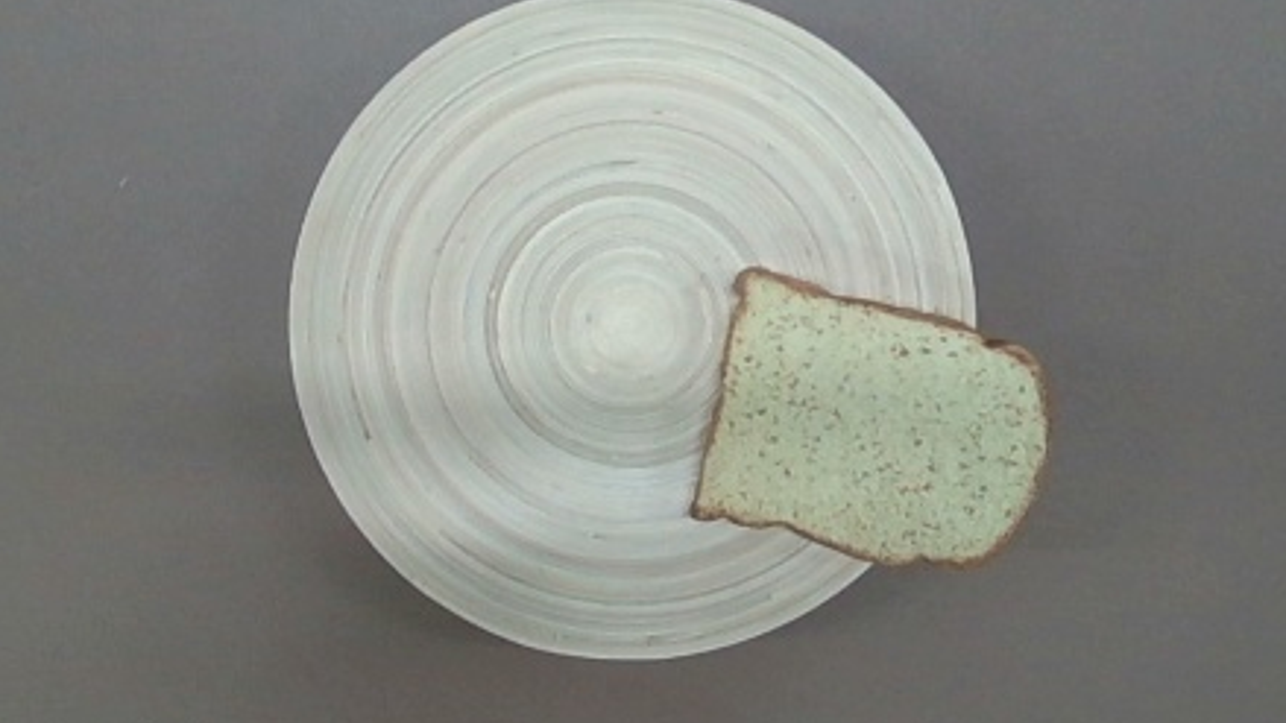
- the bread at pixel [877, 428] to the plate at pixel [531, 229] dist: 18 cm
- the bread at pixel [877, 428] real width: 14 cm
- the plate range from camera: 52 cm
